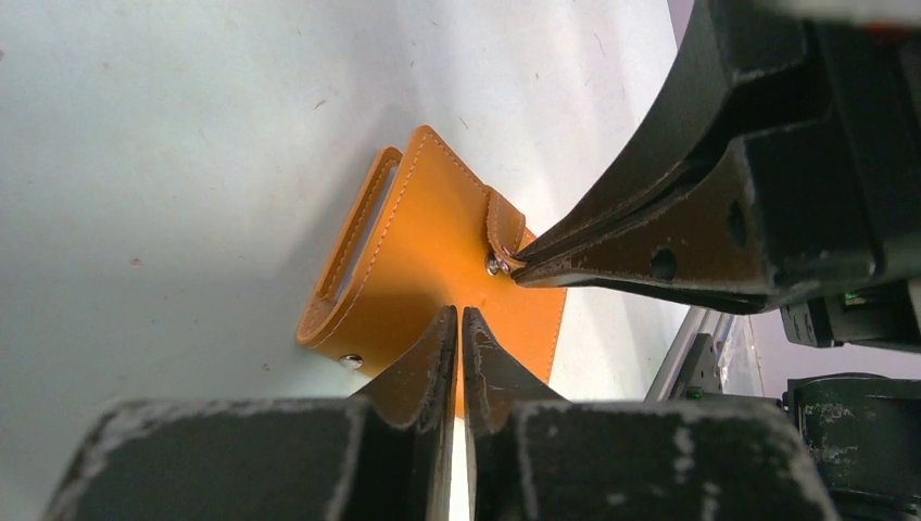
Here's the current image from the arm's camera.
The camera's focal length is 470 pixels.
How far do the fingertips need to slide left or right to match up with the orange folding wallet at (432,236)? 0.8 cm to the left
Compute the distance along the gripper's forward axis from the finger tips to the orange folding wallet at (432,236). 1.9 cm
